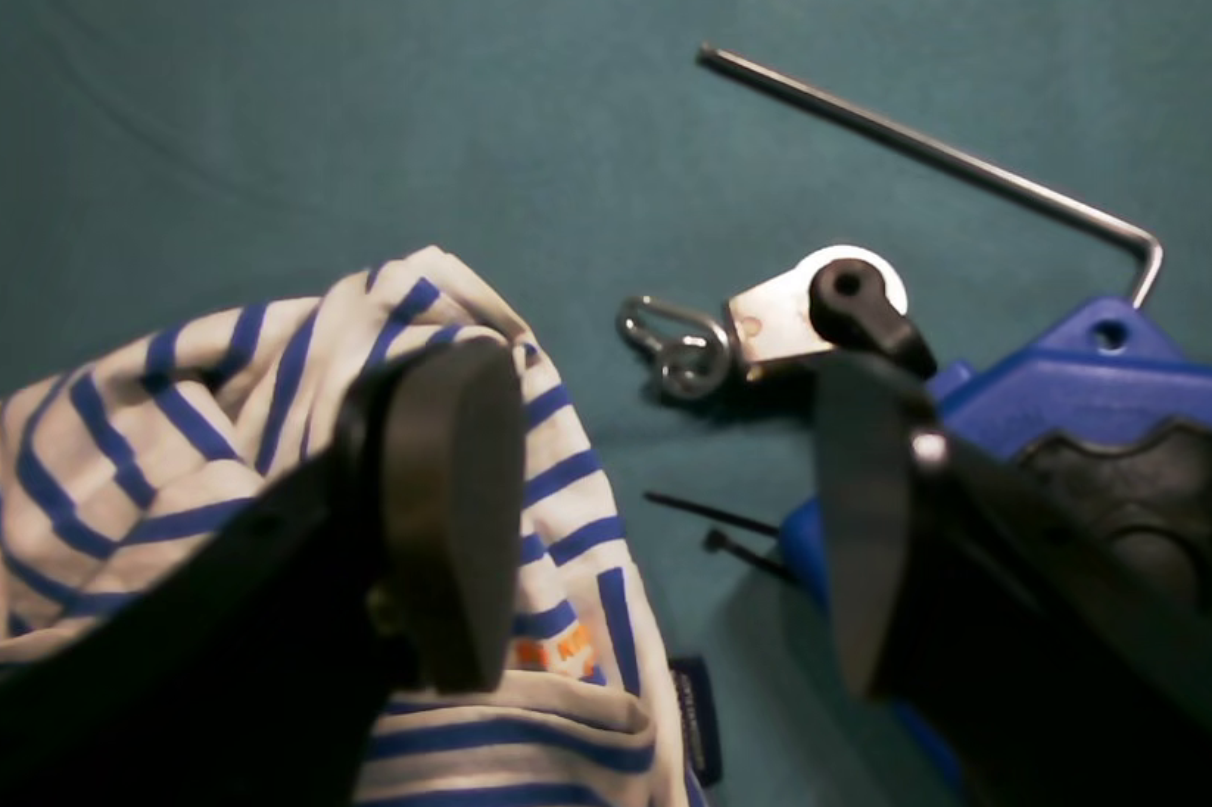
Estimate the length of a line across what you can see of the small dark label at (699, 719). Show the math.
Actual span ≈ 3.2 cm
Endpoints: (686, 655), (713, 784)
Span in the image = sqrt((713 - 686)^2 + (784 - 655)^2) = 132 px
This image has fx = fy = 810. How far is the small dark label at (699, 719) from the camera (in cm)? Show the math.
Depth = focal length * actual span / span in the image = 810 * 3.2 / 132 = 19.6 cm
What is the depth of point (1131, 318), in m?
0.18
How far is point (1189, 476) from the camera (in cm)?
14.9
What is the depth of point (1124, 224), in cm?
21.2
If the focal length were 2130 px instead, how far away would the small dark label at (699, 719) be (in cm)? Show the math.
Depth = focal length * actual span / span in the image = 2130 * 3.2 / 132 = 51.6 cm
